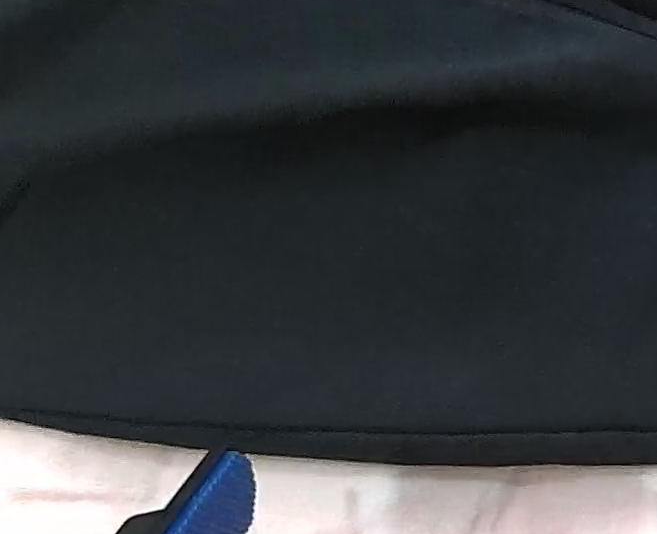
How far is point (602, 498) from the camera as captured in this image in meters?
0.191

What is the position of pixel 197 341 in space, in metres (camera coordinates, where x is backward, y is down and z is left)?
(-0.183, 0.022, 0.041)

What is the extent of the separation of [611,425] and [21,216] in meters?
0.208

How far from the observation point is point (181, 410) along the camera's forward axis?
0.175 m

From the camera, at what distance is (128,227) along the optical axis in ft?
0.627

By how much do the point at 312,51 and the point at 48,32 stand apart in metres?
0.102

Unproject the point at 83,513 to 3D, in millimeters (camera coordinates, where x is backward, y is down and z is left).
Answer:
(-183, 78, 87)

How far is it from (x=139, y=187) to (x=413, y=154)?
9.1cm

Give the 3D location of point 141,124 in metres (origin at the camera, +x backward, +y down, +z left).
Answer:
(-0.189, -0.045, 0.062)

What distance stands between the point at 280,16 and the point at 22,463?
0.573ft

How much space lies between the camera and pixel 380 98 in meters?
0.197

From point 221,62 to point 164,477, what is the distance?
135 millimetres

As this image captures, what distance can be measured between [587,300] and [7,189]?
8.03 inches

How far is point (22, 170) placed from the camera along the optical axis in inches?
7.42

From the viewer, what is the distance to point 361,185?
0.651ft

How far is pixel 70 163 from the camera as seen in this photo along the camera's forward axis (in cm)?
19.0

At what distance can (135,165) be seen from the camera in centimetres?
19.1

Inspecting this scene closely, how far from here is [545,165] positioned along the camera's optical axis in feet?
0.674
